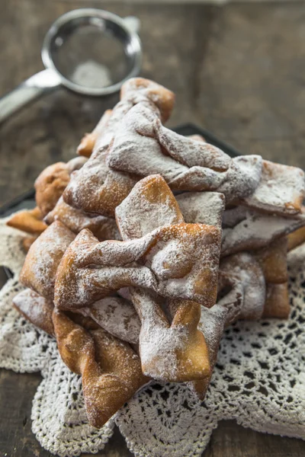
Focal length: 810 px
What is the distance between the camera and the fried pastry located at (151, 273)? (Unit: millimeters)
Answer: 409 mm
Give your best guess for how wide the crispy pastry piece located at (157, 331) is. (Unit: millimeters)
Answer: 37 mm
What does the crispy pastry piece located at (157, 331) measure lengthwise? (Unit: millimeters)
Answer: 104 mm
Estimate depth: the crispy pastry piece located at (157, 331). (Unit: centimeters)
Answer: 41.6 cm
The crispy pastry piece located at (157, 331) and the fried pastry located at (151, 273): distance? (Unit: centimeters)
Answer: 3.1 cm
